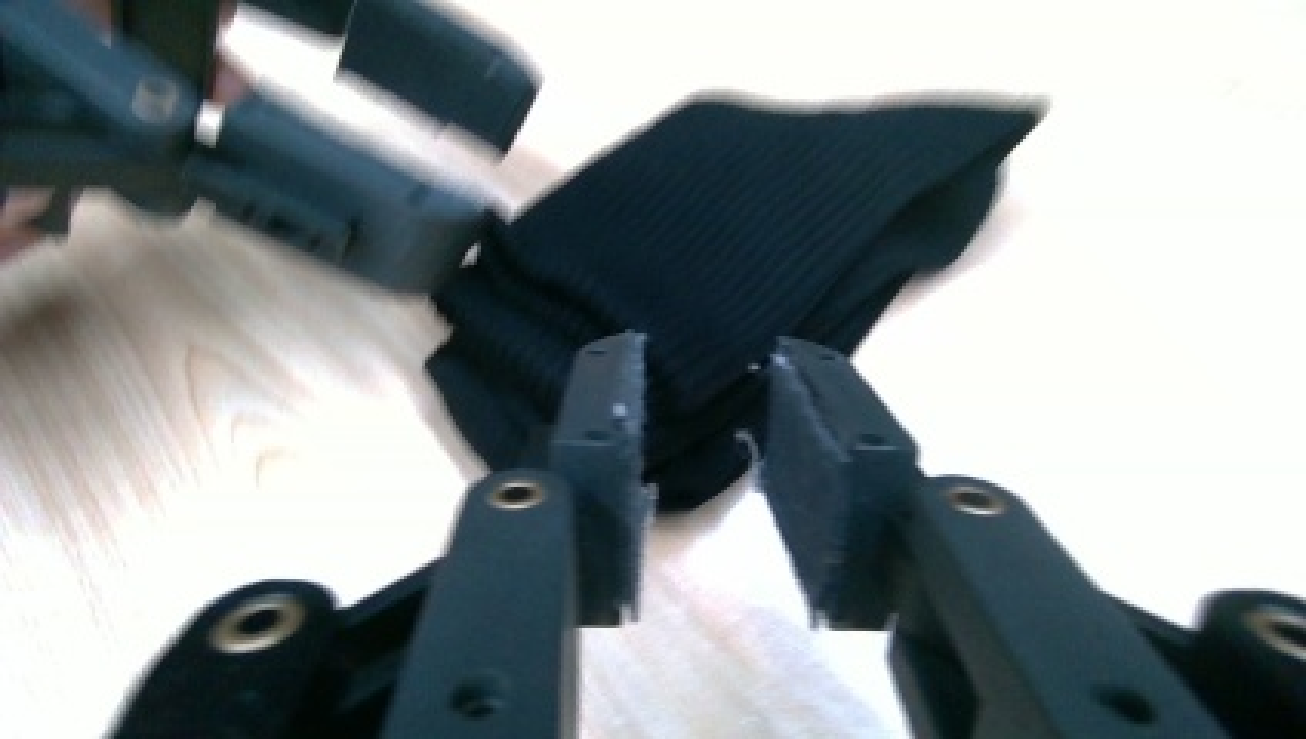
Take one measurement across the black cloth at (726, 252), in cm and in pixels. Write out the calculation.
Physical span ≈ 7.6 cm
Endpoints: (617, 145), (814, 339)
Span in pixels = sqrt((814 - 617)^2 + (339 - 145)^2) = 276 px
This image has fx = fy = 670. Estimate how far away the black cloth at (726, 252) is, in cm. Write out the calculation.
Distance = focal length * physical span / span in pixels = 670 * 7.6 / 276 = 18.4 cm
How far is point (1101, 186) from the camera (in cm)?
20.2
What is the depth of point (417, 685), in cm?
4.7
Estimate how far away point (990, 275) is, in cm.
18.5
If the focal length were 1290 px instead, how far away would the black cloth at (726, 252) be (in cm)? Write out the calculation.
Distance = focal length * physical span / span in pixels = 1290 * 7.6 / 276 = 35.5 cm
